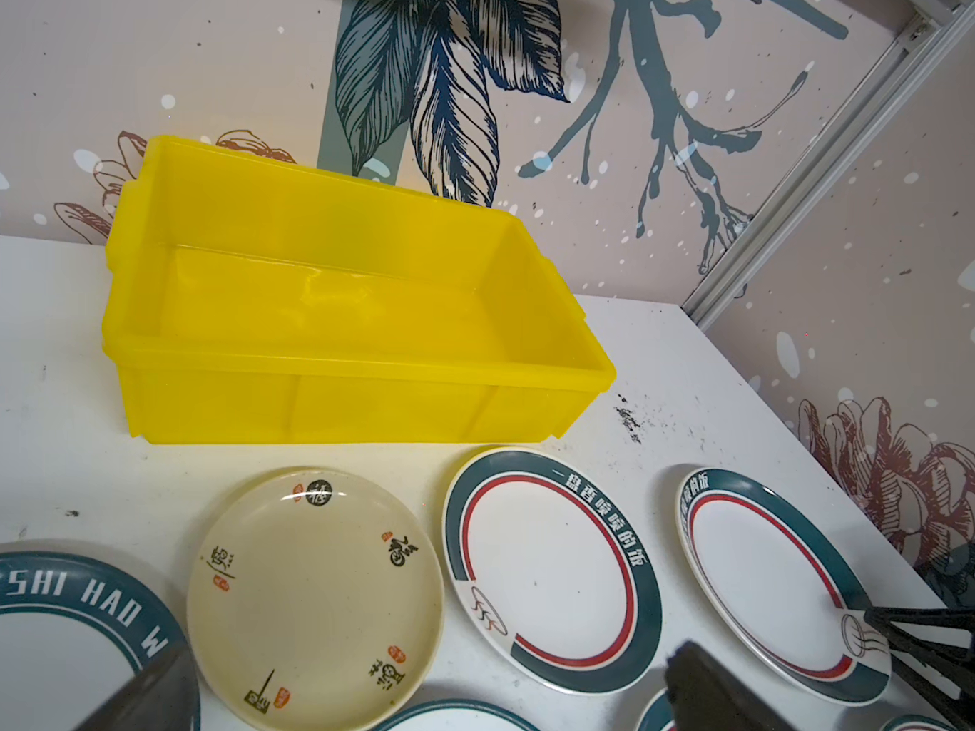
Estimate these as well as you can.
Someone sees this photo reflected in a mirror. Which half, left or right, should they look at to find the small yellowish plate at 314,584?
Right.
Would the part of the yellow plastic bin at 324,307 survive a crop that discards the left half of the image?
No.
